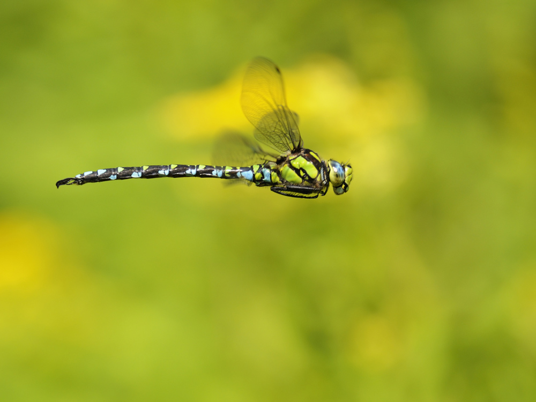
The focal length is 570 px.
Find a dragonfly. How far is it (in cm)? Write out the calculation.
Pixel: (266, 164)
Edge pixels: (56, 184), (349, 164)
Apparent size = √((349 − 56)² + (184 − 164)²) = 294 px
Actual size ≈ 7.0 cm
Depth = focal length × actual size ÷ apparent size = 570 × 7.0 ÷ 294 = 13.6 cm
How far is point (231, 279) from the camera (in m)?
0.141
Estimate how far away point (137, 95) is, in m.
0.170
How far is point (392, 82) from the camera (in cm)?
17.5
